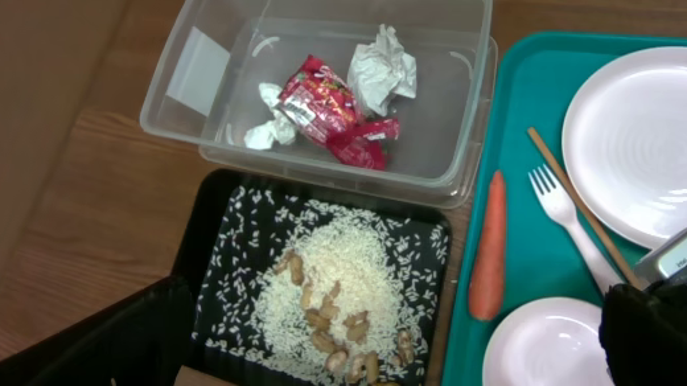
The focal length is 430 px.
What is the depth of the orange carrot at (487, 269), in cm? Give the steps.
Actual size: about 12.1 cm
Edges: (485, 320), (491, 180)
Size in pixels = sqrt((491 - 485)^2 + (320 - 180)^2) = 140 px
Distance from the camera = focal length * actual size / size in pixels = 430 * 12.1 / 140 = 37.2 cm
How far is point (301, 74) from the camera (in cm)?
42.3
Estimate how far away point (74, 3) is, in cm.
56.3
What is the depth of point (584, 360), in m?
0.345
